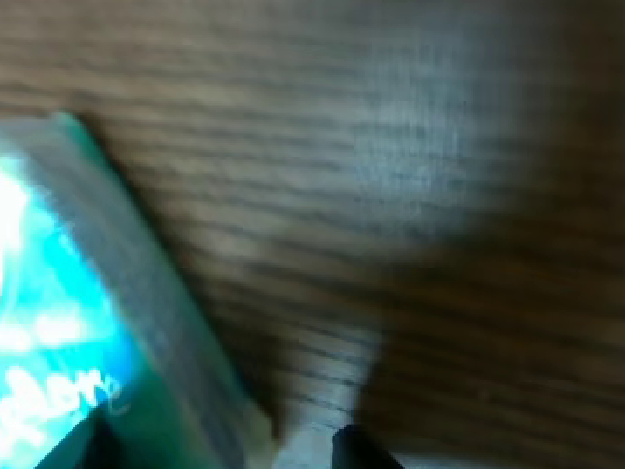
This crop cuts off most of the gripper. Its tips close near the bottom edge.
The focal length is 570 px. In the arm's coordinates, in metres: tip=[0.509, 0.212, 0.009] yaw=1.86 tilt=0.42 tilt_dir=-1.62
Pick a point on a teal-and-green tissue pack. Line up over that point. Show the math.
Teal-and-green tissue pack: pixel (4, 293)
Where the gripper would land: (236, 453)
Gap right in the picture ≈ -0.033 m
Gap up in the picture ≈ 0.028 m
Picture right, in the arm's axes = (cos(yaw), sin(yaw)) = (cos(1.86), sin(1.86)) = (-0.285, 0.958)
Picture up, in the arm's axes = (-sin(yaw), cos(yaw)) = (-0.958, -0.285)
Move = gap right × picture right + gap up × picture up = -0.033 × (-0.285, 0.958) + 0.028 × (-0.958, -0.285) = (-0.017, -0.040) m
New position = tip + move = (0.509, 0.212) + (-0.017, -0.040) = (0.492, 0.172) m
Length of the move = √((-0.017)² + (-0.040)²) = 0.043 m
Lined up before the move (within 0.02 m)? 0.043 ≥ 0.02, so no
